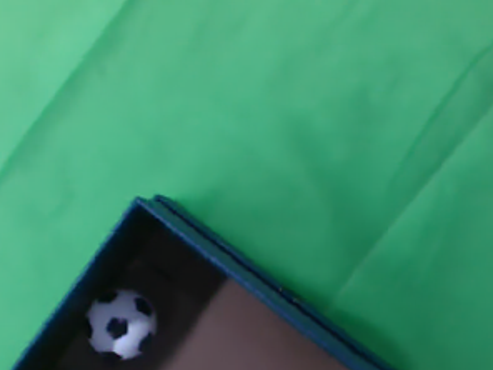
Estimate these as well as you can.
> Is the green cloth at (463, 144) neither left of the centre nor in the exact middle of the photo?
yes
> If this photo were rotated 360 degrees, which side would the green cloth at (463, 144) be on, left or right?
right
